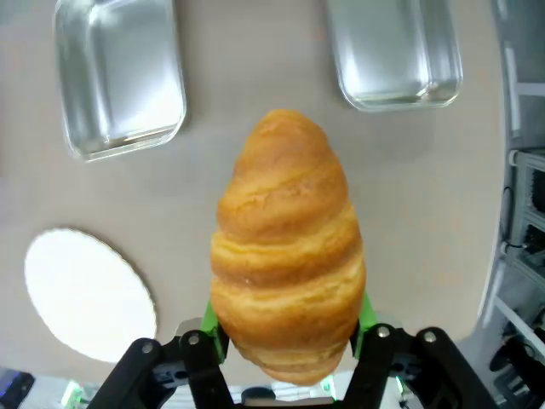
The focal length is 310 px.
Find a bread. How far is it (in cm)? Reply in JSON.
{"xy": [286, 257], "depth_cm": 10.3}
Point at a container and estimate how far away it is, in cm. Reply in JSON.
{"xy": [117, 55], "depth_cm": 27.2}
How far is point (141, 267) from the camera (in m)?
0.355
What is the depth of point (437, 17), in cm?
23.8
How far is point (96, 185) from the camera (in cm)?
32.0
